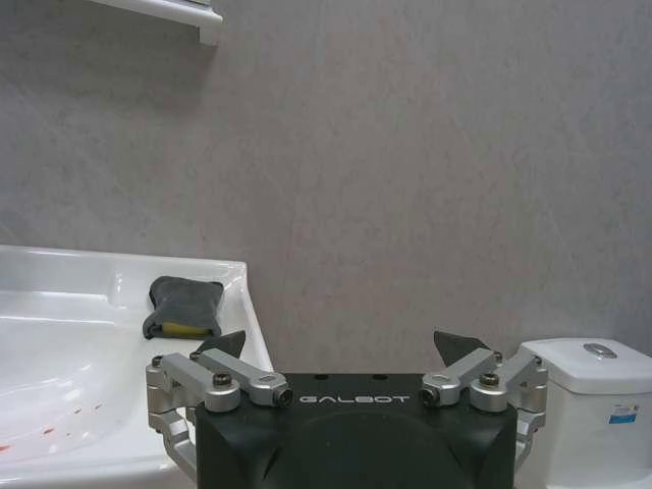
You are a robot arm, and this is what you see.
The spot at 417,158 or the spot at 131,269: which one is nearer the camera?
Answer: The spot at 131,269 is closer.
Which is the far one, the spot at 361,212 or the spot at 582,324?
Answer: It's the spot at 582,324.
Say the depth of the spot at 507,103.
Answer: The spot at 507,103 sits about 82.4 cm away.
